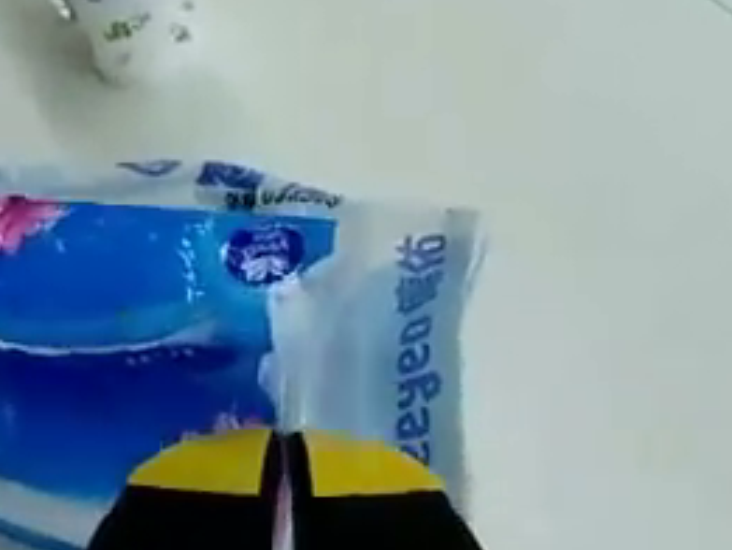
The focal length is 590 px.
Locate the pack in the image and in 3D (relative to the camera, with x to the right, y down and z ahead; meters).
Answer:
(166,329), at (-0.051, 0.015, 0.149)

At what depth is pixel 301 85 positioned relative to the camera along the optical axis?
24.7cm

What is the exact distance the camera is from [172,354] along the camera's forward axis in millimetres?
148

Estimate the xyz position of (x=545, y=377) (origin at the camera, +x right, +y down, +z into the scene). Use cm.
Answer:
(5.9, 3.5, 18.7)

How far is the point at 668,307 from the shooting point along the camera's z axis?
200 mm

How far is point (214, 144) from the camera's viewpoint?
229 mm

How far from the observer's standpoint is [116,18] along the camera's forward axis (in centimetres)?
20.7

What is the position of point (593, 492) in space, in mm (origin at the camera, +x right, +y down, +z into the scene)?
(72, 70, 169)

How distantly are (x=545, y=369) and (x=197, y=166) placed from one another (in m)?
0.145

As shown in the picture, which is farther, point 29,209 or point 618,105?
point 618,105

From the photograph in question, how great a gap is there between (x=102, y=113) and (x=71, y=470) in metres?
0.163

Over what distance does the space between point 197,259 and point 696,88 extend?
25.3cm

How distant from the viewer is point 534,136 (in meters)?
0.238

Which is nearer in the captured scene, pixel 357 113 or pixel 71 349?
pixel 71 349

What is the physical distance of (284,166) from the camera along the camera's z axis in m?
0.225

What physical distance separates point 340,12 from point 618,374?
210 millimetres

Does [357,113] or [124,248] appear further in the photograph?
[357,113]

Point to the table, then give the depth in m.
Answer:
(671, 329), 0.196 m

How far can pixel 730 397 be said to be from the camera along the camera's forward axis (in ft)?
0.600
